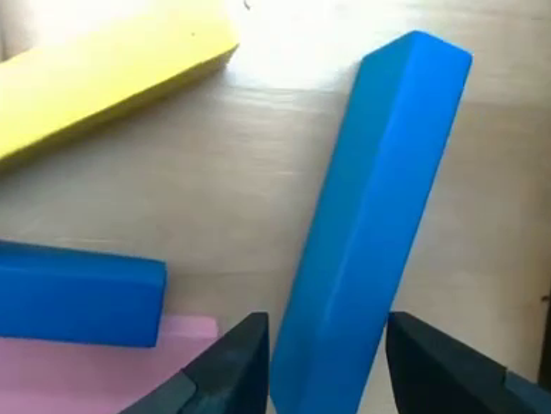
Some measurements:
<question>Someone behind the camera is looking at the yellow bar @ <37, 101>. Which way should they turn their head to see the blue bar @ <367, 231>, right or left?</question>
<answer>Right.</answer>
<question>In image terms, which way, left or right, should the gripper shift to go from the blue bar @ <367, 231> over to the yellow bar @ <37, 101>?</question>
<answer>Left.</answer>
